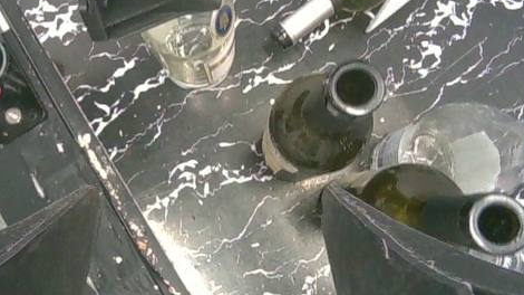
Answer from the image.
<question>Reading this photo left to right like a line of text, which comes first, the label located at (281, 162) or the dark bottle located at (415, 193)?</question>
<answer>The label.</answer>
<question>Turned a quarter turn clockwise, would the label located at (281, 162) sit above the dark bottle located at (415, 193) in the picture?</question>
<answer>Yes.</answer>
